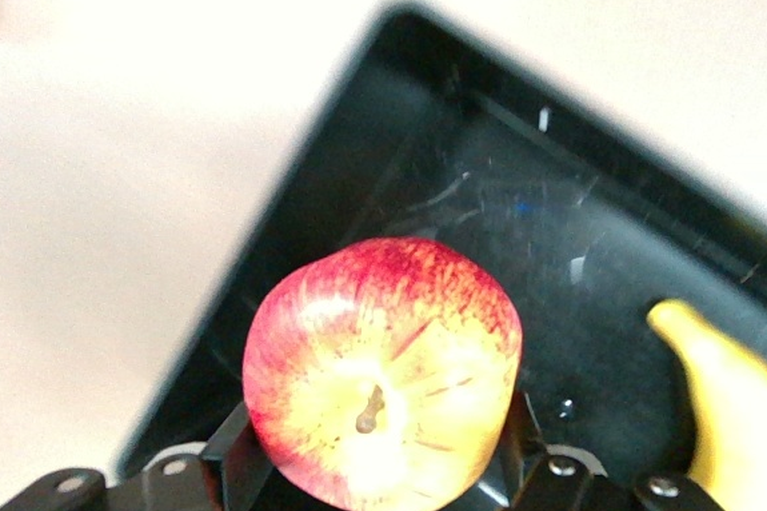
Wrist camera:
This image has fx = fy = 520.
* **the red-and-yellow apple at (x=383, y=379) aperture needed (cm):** 6.5
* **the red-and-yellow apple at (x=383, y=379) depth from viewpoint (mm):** 113
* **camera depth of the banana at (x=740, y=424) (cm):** 22.1
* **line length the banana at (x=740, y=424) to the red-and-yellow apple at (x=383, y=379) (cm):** 18.8
